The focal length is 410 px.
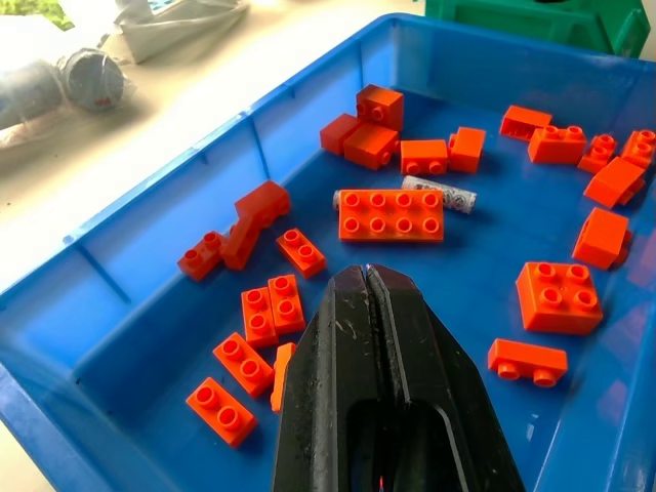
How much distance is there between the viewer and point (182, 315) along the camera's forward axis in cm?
21.3

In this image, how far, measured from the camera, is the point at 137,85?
387mm

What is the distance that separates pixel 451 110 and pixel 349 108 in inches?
3.20

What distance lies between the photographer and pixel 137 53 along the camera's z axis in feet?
1.33

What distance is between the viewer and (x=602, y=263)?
209 millimetres

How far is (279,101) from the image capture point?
9.66 inches

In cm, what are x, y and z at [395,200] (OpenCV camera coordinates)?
(3.9, -2.7, 23.0)

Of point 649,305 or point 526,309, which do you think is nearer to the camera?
point 649,305

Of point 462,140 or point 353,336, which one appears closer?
point 353,336

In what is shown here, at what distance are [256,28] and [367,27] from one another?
0.21 m

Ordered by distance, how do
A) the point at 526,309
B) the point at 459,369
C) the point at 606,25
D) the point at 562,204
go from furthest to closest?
the point at 606,25, the point at 562,204, the point at 526,309, the point at 459,369

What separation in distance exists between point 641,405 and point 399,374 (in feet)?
0.34

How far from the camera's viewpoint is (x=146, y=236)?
0.670ft

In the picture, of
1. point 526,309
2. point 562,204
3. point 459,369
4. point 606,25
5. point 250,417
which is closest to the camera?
point 459,369

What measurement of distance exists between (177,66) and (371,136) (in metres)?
0.25

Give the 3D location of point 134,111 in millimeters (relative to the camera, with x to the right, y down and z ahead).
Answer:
(-170, -122, 358)

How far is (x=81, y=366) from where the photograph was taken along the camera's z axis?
0.20 meters

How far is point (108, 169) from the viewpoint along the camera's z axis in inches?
12.11

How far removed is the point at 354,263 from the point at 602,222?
0.444ft

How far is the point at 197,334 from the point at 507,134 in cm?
24.6

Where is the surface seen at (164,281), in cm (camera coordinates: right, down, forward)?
(-8.9, 1.9, 22.2)

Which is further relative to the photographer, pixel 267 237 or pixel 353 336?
pixel 267 237

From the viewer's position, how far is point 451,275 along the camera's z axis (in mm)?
216
